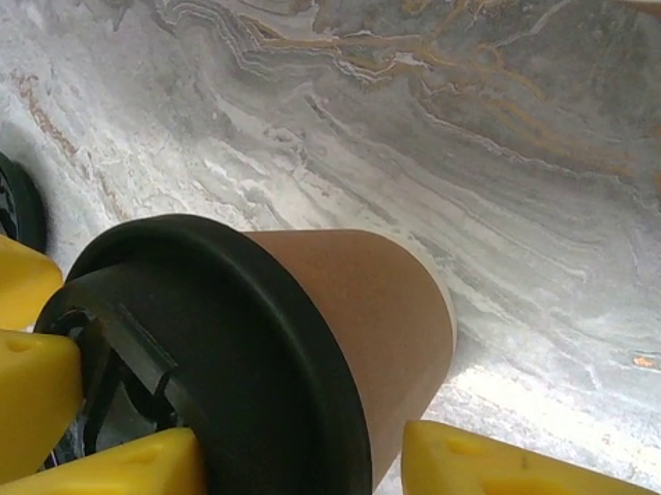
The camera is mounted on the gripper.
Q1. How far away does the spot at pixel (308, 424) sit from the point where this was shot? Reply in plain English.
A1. Looking through the camera, the spot at pixel (308, 424) is about 91 mm away.

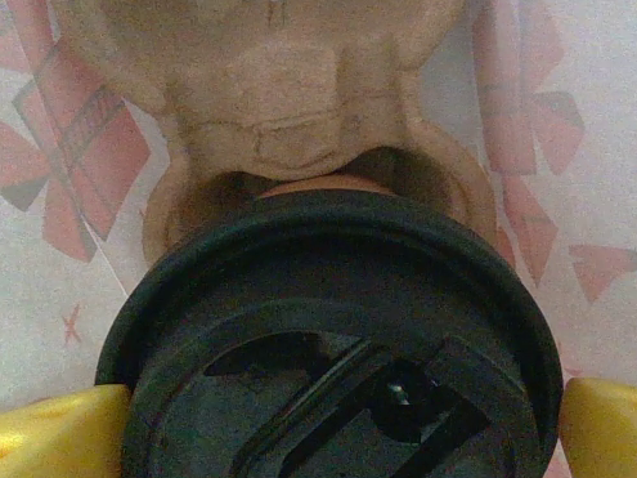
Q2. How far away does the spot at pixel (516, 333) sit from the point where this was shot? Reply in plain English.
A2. Looking through the camera, the spot at pixel (516, 333) is about 91 mm away.

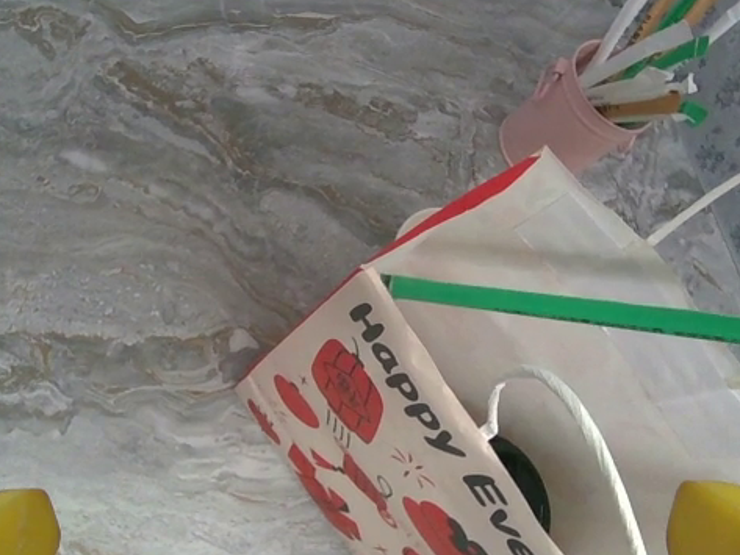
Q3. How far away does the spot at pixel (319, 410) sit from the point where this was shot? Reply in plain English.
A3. Looking through the camera, the spot at pixel (319, 410) is about 316 mm away.

